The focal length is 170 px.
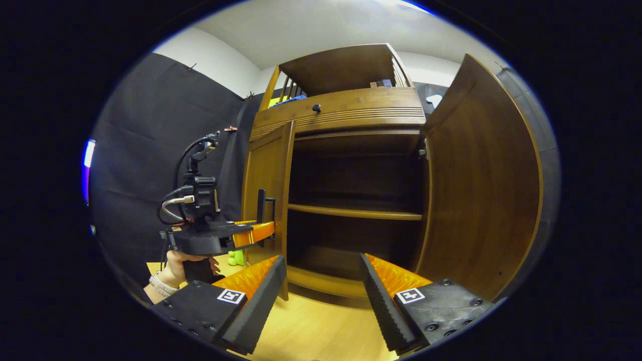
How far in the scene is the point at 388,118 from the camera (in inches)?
13.34

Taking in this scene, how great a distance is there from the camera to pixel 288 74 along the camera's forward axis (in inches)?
28.03

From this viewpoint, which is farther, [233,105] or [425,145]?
[233,105]

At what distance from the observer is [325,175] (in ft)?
2.50

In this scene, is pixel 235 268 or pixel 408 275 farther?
pixel 235 268

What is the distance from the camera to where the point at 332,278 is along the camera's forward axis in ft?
1.45

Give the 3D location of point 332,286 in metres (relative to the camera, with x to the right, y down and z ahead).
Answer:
(0.030, 0.344, 0.390)

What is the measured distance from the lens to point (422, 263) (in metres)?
0.25

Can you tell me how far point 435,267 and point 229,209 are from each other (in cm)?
123.2

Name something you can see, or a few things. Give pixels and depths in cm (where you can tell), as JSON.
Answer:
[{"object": "shoe cabinet", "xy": [346, 113], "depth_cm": 38.9}, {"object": "wooden floor", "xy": [321, 331]}]

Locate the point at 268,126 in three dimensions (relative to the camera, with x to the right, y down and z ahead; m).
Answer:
(-0.187, -0.226, 0.499)

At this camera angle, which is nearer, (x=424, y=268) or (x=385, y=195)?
(x=424, y=268)

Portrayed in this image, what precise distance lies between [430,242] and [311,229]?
1.990ft

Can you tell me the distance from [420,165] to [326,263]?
0.51 meters

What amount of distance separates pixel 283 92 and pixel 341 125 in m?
0.55

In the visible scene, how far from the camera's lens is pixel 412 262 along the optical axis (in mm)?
312

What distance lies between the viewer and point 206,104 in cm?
83.3

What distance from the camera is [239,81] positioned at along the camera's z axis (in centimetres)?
148.9
